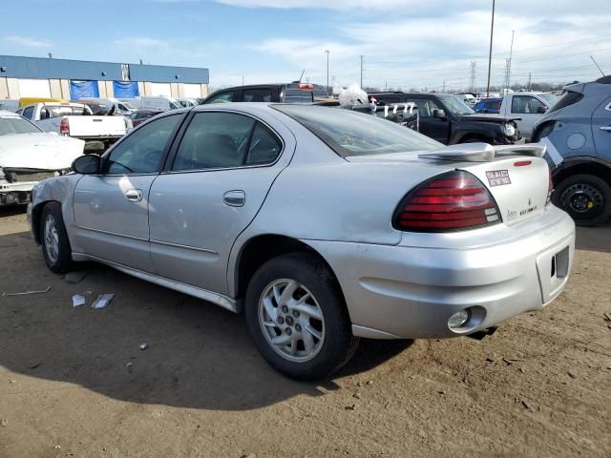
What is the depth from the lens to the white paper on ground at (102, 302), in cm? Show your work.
Edges: (91, 307), (113, 294)
Actual size parallel to the image plane ≈ 21.7 cm
Size in the image = √((113 − 91)² + (307 − 294)²) = 26 px
Focal length ≈ 500 px
Distance from the camera = focal length × actual size ÷ size in the image = 500 × 21.7 ÷ 26 = 417.3 cm
